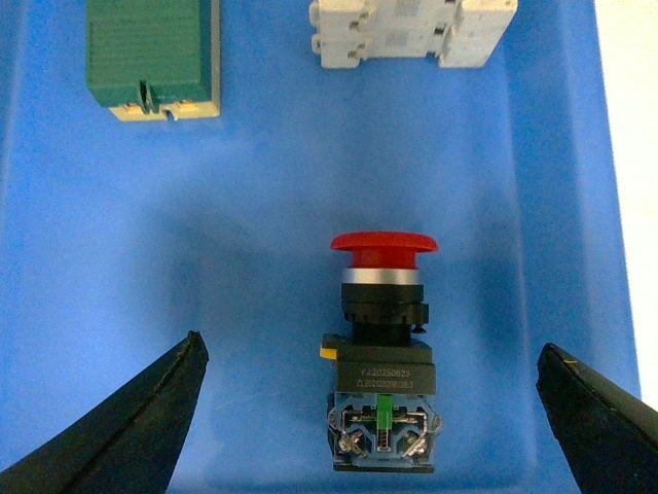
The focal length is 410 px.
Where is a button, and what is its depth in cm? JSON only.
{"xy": [381, 361], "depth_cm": 12.8}
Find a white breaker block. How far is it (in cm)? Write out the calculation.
Pixel: (411, 31)
Edge pixels: (313, 34), (502, 34)
Size in the image = 502 - 313 = 189 px
Real size ≈ 7.3 cm
Depth = focal length × real size / size in the image = 410 × 7.3 / 189 = 15.8 cm
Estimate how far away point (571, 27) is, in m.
0.154
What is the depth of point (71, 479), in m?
0.059
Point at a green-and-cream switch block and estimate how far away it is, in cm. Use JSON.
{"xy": [153, 58], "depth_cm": 15.2}
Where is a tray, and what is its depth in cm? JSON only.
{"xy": [256, 256], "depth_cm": 17.0}
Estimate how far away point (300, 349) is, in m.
0.164
